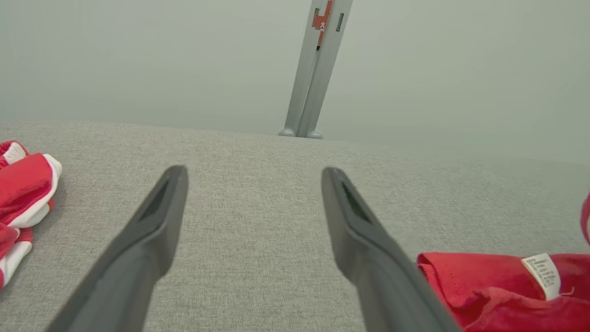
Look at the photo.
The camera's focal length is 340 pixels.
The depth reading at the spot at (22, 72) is 0.580 m.
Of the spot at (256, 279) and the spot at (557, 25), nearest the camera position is the spot at (256, 279).
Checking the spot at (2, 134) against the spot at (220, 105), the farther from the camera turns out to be the spot at (220, 105).
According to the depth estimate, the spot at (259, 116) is 0.750 m from the camera.
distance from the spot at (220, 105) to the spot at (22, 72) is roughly 0.397 m
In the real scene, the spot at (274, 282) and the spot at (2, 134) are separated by 0.342 m, point to point.
